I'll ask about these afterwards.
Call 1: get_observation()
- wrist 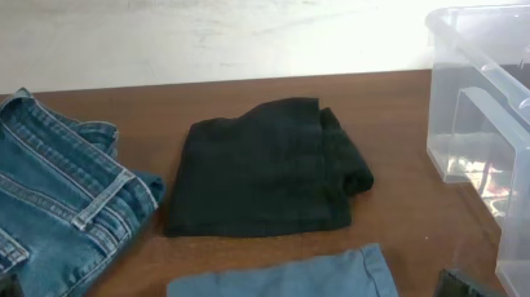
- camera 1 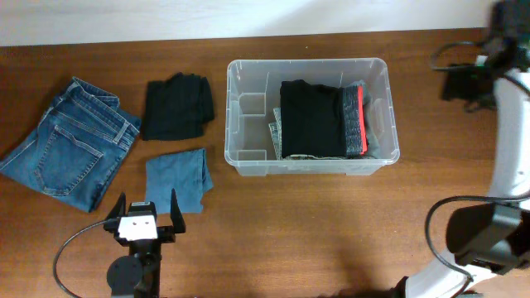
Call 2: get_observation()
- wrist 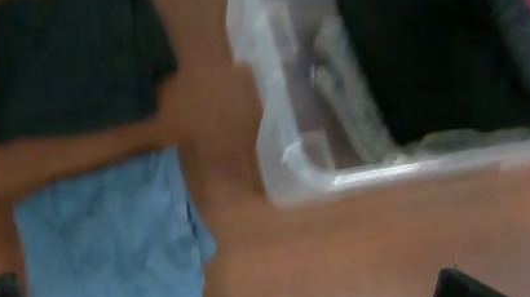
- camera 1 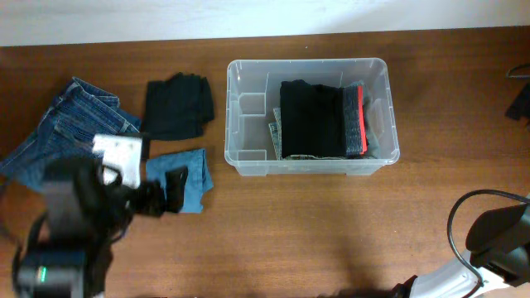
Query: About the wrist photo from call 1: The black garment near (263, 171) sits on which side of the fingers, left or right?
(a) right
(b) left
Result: a
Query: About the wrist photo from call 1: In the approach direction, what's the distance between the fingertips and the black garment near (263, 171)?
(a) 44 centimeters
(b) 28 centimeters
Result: b
